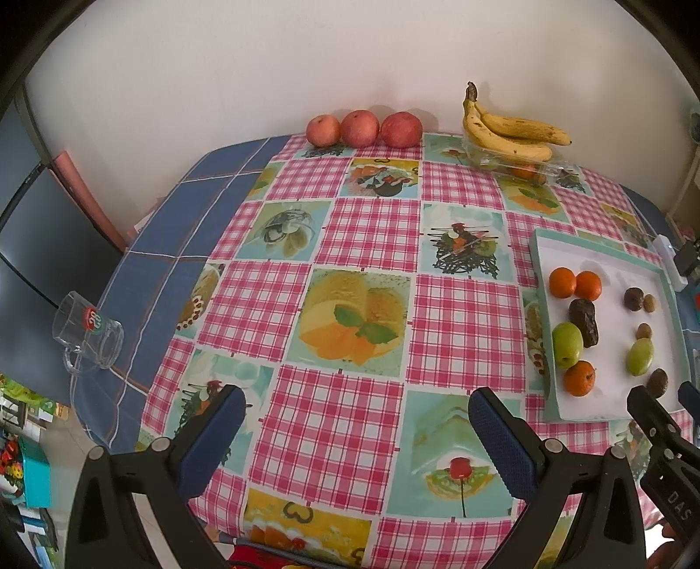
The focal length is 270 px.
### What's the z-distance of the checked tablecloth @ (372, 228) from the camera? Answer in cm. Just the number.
33.4

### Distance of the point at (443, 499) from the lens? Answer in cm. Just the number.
17.5

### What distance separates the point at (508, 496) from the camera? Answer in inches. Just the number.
6.5

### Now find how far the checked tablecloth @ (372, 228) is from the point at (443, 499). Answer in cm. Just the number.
31.2

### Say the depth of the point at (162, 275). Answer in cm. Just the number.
35.3

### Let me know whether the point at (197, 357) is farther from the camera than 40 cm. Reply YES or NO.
NO

